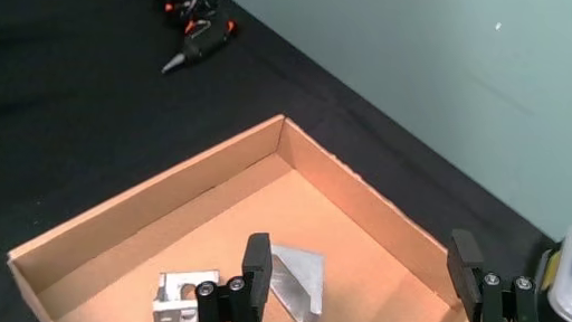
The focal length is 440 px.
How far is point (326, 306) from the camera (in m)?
0.287
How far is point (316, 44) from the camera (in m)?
0.880
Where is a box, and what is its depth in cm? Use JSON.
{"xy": [85, 276], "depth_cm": 26.0}
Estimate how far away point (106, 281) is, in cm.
26.1
